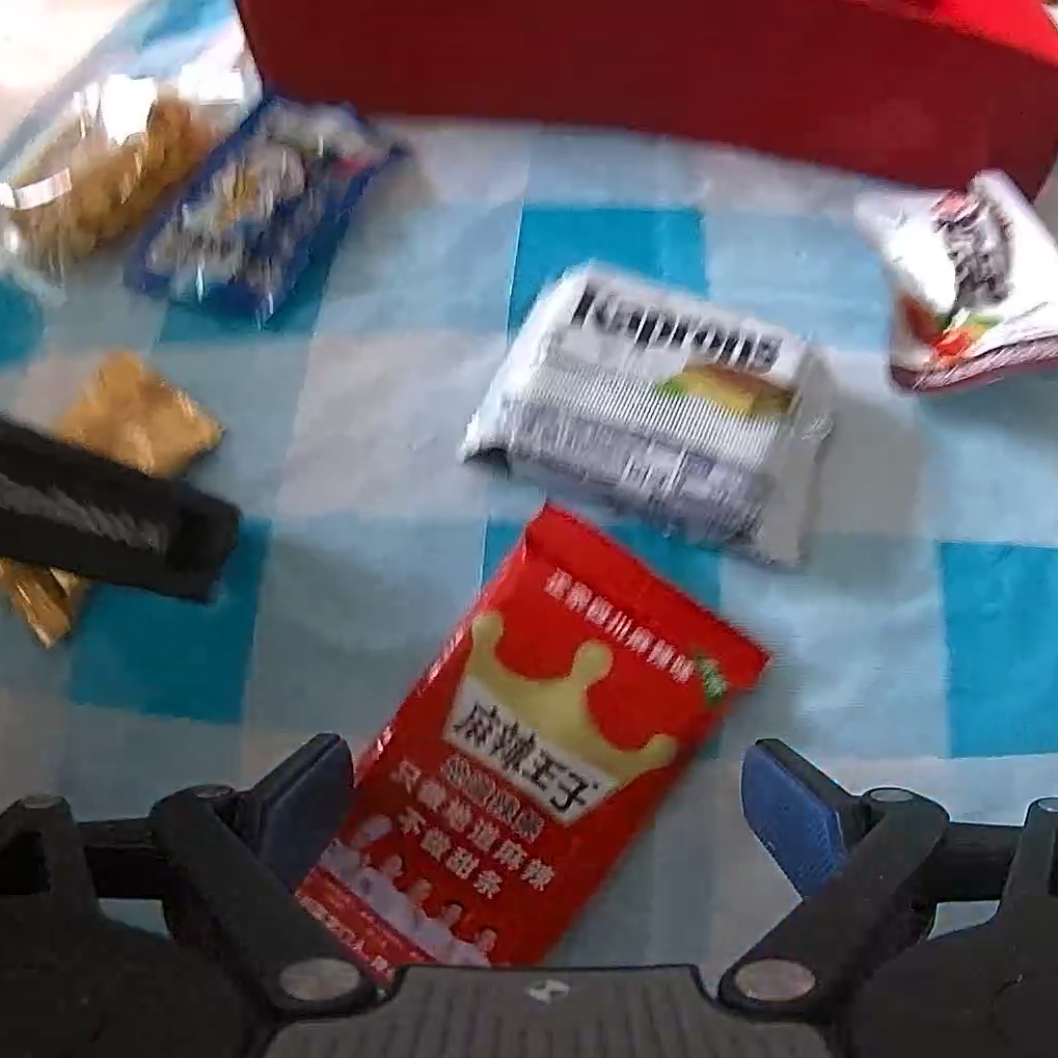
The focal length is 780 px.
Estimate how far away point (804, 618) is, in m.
0.172
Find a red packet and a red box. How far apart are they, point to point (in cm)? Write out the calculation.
Red packet: pixel (581, 681), depth ≈ 16.1 cm
Red box: pixel (933, 81), depth ≈ 18.0 cm
Offset in the image plane ≈ 20.6 cm
Depth offset = 18.0 - 16.1 = 1.9 cm
Straight-line distance = √(offset in the image plane² + depth offset²) = √(20.6² + 1.9²) = 20.7 cm
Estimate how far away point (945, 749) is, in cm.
15.9
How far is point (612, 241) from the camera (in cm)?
21.5
